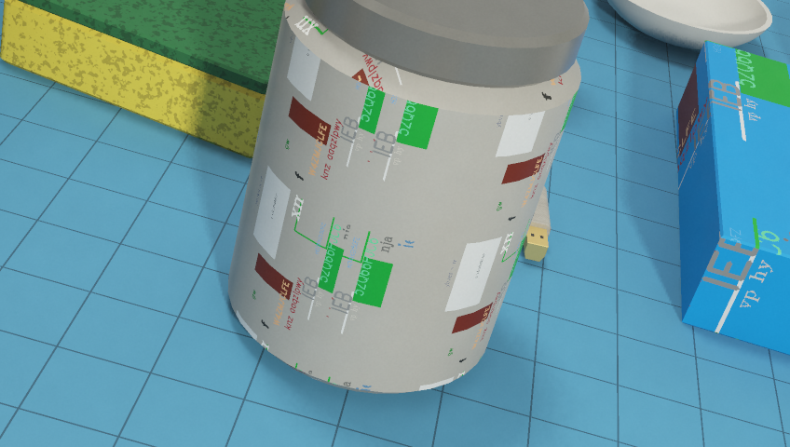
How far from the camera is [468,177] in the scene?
0.341 m

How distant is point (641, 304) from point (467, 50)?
17.6cm

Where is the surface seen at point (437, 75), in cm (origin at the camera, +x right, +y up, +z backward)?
(1.1, 3.8, -32.6)

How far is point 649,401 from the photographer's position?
16.45 inches

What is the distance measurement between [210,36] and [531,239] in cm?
14.4

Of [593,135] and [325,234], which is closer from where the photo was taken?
[325,234]

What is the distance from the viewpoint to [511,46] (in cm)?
32.5

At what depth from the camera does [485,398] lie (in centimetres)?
40.0

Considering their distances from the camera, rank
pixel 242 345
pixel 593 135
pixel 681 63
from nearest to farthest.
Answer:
pixel 242 345, pixel 593 135, pixel 681 63

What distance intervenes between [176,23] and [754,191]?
22.7 centimetres

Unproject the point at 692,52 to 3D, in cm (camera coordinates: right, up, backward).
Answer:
(15.9, 9.1, -68.0)

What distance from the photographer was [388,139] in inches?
13.15

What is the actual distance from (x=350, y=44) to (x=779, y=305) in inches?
8.01

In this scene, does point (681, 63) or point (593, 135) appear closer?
point (593, 135)

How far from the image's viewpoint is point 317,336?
0.372 m

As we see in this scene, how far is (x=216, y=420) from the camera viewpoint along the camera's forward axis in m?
0.363

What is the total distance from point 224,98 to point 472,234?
154 mm

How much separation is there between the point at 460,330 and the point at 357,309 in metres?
0.035

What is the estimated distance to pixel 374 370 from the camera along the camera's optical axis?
0.375 m

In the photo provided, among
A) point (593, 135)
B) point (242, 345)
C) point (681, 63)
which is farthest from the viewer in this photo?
point (681, 63)

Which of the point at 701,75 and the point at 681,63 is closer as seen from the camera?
the point at 701,75

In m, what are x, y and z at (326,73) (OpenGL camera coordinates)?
(-0.018, 0.040, -0.335)

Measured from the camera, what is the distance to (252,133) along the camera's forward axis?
0.476 meters
